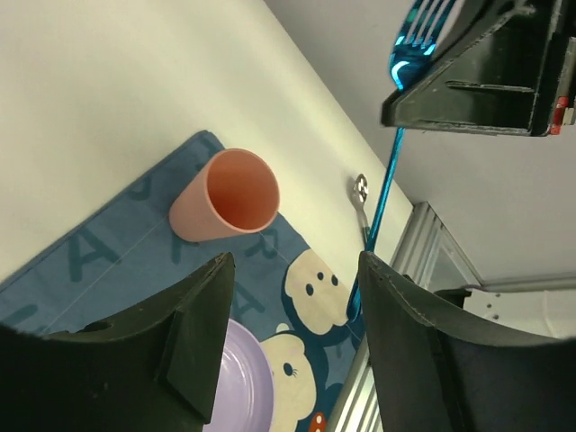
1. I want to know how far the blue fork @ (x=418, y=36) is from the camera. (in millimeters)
around 170 mm
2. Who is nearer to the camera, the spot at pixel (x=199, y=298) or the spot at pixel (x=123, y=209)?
the spot at pixel (x=199, y=298)
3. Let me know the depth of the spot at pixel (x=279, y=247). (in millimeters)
around 516 mm
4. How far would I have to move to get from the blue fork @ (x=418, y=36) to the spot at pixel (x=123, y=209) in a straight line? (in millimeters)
around 346 mm
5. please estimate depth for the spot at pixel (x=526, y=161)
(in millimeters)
around 648 mm
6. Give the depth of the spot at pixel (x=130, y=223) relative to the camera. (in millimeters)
around 395 mm
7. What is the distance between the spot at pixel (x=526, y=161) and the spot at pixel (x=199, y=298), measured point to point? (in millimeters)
around 727 mm
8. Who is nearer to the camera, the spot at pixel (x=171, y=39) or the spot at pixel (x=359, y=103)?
the spot at pixel (x=171, y=39)
